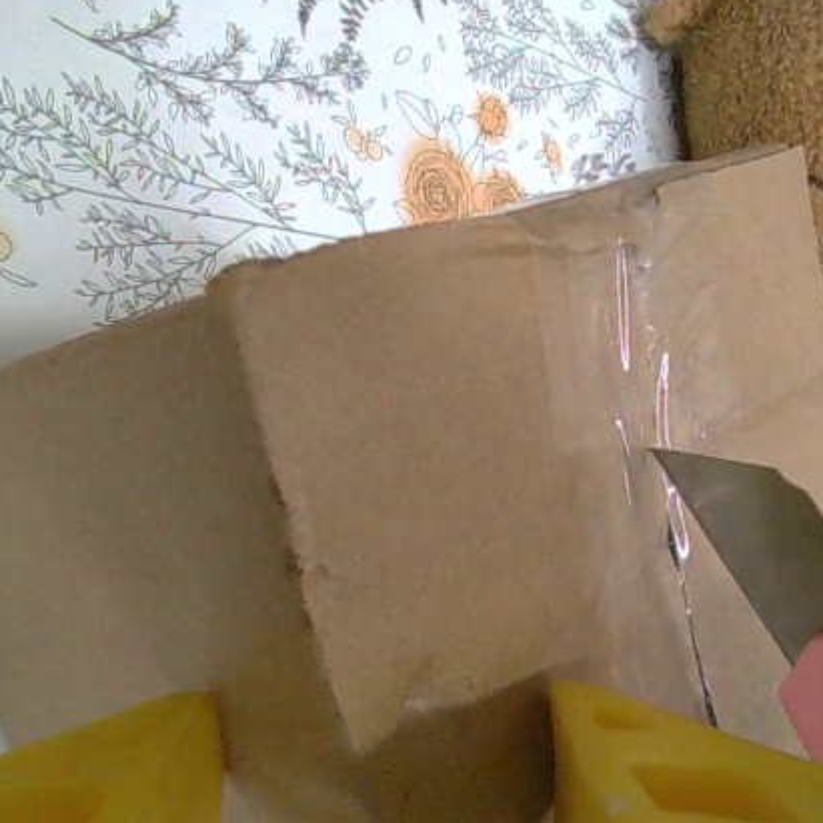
> Measured from the camera, is the bare blade near 769,531 farther or closer than the cardboard near 345,491?
farther
> Which way along the image's horizontal axis does the cardboard near 345,491 need to go to meet the bare blade near 769,531? Reply with left or right.
right
> Which vertical direction in the frame moves the gripper toward the bare blade near 769,531?
up
